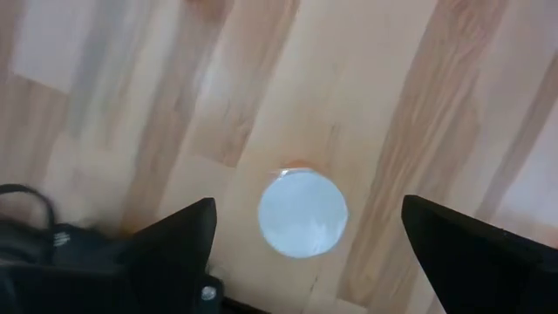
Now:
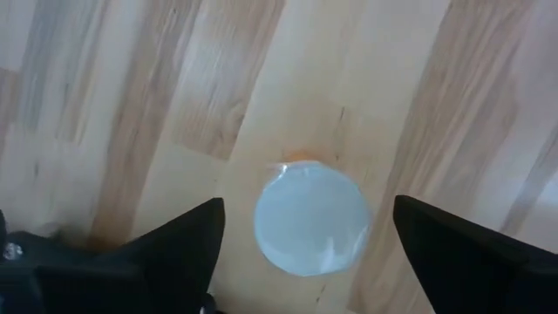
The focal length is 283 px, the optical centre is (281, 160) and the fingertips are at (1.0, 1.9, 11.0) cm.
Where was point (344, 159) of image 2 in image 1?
[333, 167]
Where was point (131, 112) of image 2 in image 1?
[157, 126]
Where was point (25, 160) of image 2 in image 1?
[69, 164]
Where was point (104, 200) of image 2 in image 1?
[131, 198]
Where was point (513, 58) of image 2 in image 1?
[474, 87]
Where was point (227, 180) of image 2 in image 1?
[234, 184]
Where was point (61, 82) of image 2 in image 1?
[101, 101]
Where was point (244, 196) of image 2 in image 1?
[247, 198]
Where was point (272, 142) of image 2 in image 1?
[273, 152]
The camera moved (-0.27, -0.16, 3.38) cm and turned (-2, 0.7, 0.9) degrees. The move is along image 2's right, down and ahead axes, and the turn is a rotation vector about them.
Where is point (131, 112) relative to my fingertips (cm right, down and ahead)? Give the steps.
Match in image 1: (157, 126)
Lens distortion: small
Without the rotation = (157, 126) rotated by (2, -0.7, -0.9) degrees = (152, 118)
Shift in x = 152 - 131 = 21 px
Pixels from centre = 152 - 281 = -129 px
Depth = (focal length × move right - pixels from centre × move ahead) / shift = (283 × (-0.27) - (-129) × 3.38) / 21 = (-76.41 - (-436.02)) / 21 = 359.61 / 21 = 17.1 cm
Right of the camera = (x - centre x) × depth / focal length = (131 - 281) × 17.1 / 283 = -9.1 cm
Down from the camera = (y - centre y) × depth / focal length = (112 - 160) × 17.1 / 283 = -2.9 cm
From the fingertips = (right, down, depth) - fingertips = (-9.1, -2.9, 17.1) - (1.0, 1.9, 11.0) = (-10.1, -4.8, 6.1) cm
Would the fingertips close on that exact spot? no
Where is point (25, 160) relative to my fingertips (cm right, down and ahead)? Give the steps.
Match in image 1: (69, 164)
Lens distortion: small
Without the rotation = (69, 164) rotated by (2, -0.7, -0.9) degrees = (64, 157)
Shift in x = 64 - 25 = 39 px
Pixels from centre = 64 - 281 = -217 px
Depth = (focal length × move right - pixels from centre × move ahead) / shift = (283 × (-0.27) - (-217) × 3.38) / 39 = (-76.41 - (-733.46)) / 39 = 657.05 / 39 = 16.8 cm
Right of the camera ≈ -15.4 cm
Down from the camera ≈ 0.0 cm
From the fingertips = (right, down, depth) - fingertips = (-15.4, 0.0, 16.8) - (1.0, 1.9, 11.0) = (-16.4, -1.9, 5.8) cm
Would the fingertips close on that exact spot? no
